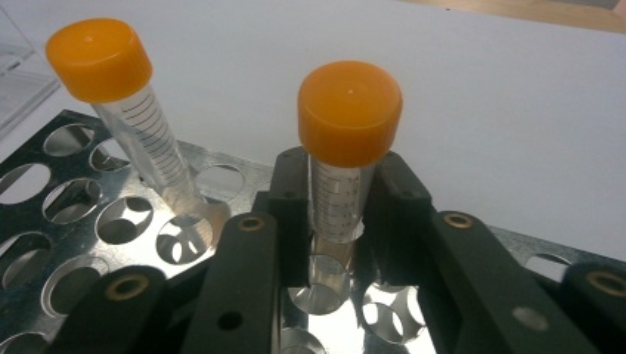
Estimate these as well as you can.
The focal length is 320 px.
the point at [177, 106] camera depth = 9.9 in
distant one of the point at [121, 123], the point at [529, 134] = The point at [529, 134]
real distance the point at [529, 134] to the point at [309, 291] = 9.0 in
less depth (the point at [309, 291] vs the point at [462, 19]) = The point at [309, 291]
camera proximity the point at [344, 279] vs the point at [614, 155] = The point at [344, 279]
distance between the point at [121, 123] and the point at [462, 19] = 13.7 in
